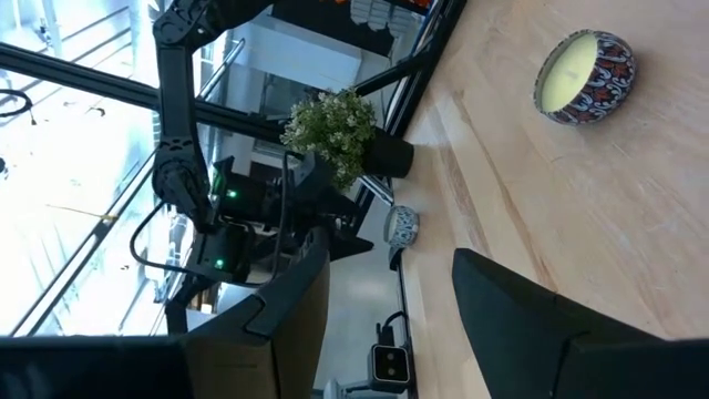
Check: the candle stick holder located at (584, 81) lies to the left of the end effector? nope
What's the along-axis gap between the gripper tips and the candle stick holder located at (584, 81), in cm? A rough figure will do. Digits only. 15
